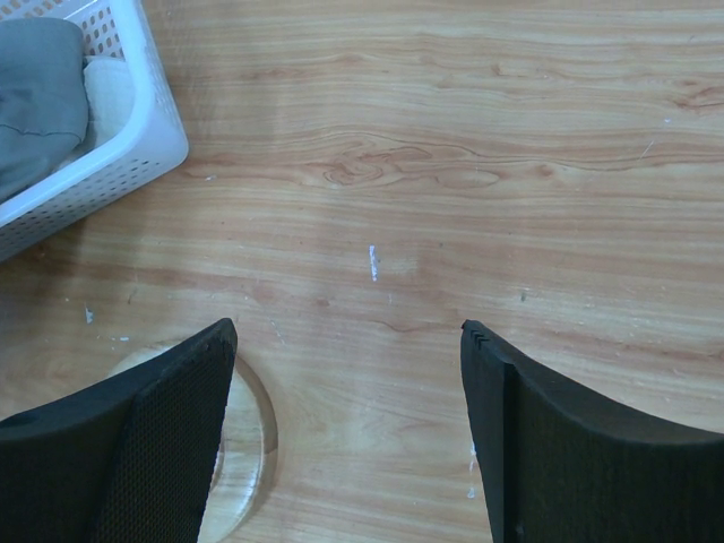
camera range to the surface at (196,317): 390 mm
more distant: the surface at (175,319) or the surface at (614,273): The surface at (175,319)
sensor-to-surface at (683,187) distance: 309 mm
